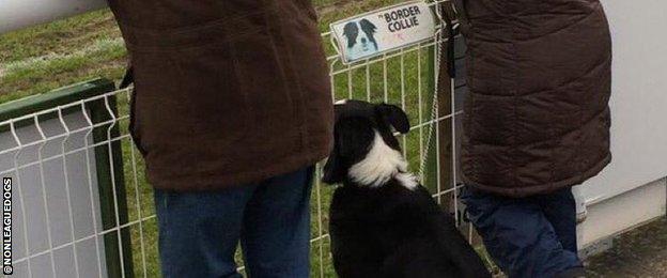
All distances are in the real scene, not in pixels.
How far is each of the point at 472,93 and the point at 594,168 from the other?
19.7 inches

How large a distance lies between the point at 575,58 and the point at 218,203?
1506mm

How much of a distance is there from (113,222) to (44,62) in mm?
4755

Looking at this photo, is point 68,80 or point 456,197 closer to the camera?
point 456,197

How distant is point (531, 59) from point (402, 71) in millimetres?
706

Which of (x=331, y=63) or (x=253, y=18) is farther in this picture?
(x=331, y=63)

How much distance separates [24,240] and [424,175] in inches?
71.0

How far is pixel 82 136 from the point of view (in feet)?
13.7

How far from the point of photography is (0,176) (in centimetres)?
400

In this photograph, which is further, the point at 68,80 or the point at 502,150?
the point at 68,80

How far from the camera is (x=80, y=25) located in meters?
9.78

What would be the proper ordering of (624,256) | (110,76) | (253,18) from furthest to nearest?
1. (110,76)
2. (624,256)
3. (253,18)

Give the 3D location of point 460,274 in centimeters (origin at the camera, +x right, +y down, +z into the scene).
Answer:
(41, 44, 452)

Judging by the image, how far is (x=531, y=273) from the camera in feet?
15.8

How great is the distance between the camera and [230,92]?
3.44 metres

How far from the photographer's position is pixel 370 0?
9.83 metres

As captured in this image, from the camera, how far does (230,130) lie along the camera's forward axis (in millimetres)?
3465

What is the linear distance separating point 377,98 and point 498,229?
3.83 feet

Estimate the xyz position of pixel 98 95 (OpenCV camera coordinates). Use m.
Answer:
(-0.71, -0.13, 4.18)

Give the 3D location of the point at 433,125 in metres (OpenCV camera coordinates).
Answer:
(0.38, -0.05, 5.21)

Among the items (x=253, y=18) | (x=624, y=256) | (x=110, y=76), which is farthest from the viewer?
(x=110, y=76)

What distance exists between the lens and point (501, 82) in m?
4.51

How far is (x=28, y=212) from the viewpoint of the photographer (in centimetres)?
412
